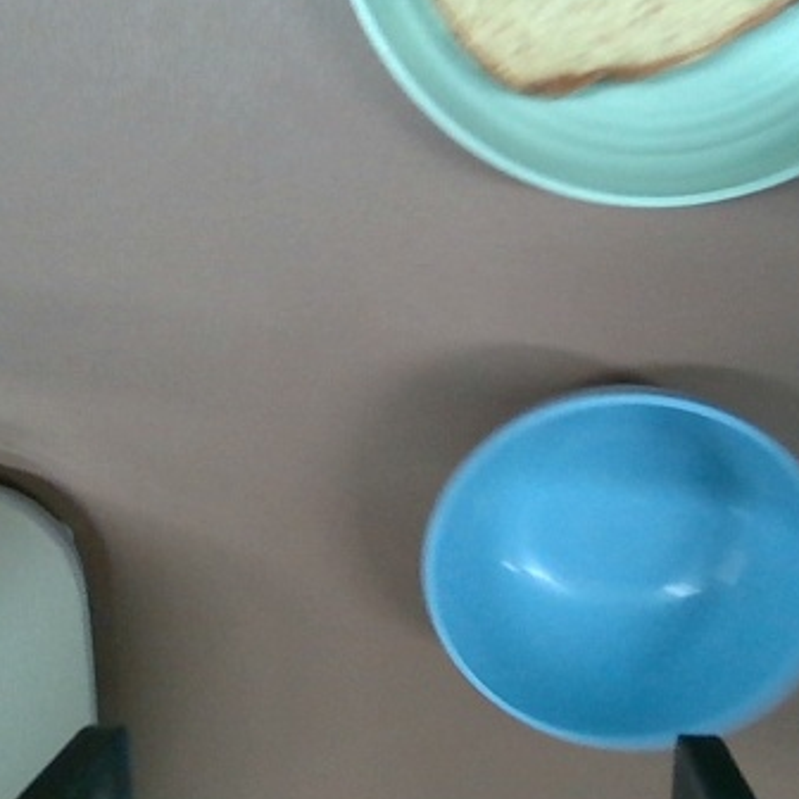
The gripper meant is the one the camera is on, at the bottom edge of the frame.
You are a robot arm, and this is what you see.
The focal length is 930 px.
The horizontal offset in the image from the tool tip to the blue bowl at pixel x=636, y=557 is 0.077 m to the right.
